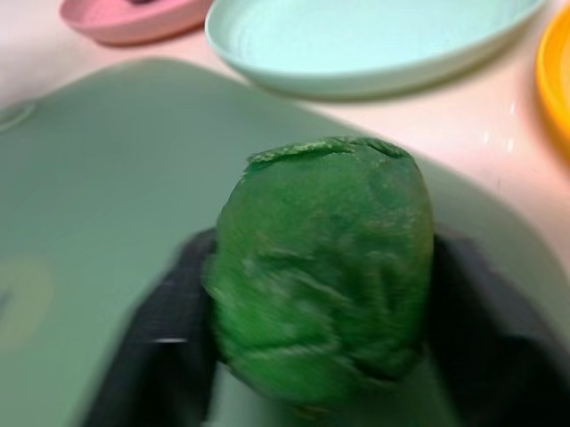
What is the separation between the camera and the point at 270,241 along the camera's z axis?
2.49 inches

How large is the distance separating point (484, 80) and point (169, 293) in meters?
0.171

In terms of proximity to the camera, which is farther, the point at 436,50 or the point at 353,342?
the point at 436,50

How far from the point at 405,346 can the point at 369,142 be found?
0.042 metres

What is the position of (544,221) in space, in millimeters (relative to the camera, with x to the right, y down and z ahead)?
(89, 3, 120)

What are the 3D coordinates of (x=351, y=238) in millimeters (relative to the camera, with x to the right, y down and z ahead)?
(12, 4, 62)

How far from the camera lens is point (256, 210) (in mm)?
67

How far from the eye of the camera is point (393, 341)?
6.2 centimetres

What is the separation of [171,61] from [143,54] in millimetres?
35

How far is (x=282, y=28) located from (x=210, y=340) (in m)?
0.231

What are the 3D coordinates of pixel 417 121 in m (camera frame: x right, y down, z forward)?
(0.062, -0.042, 0.161)

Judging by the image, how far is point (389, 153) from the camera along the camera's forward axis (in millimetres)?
77

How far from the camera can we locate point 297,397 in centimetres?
6.2

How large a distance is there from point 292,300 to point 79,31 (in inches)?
12.85

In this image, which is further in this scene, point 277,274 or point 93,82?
point 93,82

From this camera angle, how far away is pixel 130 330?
0.198 ft

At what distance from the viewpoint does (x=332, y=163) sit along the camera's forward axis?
7.0cm

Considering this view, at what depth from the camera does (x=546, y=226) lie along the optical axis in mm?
118

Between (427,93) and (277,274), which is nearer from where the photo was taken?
(277,274)

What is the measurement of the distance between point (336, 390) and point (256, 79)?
0.575 ft

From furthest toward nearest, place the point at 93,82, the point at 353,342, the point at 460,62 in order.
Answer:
the point at 93,82, the point at 460,62, the point at 353,342

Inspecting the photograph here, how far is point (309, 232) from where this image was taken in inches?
2.45

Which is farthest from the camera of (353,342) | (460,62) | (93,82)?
(93,82)
